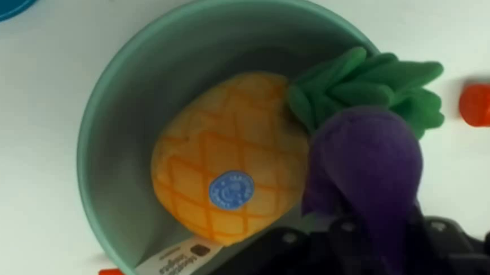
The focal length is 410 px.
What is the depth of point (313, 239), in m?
0.13
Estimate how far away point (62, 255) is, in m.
0.28
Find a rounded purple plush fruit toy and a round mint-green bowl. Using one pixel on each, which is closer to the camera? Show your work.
Rounded purple plush fruit toy: at (370, 162), depth ≈ 14.2 cm
Round mint-green bowl: at (123, 122), depth ≈ 20.4 cm
Depths: 14.2 < 20.4
Answer: rounded purple plush fruit toy
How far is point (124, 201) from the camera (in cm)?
21.2
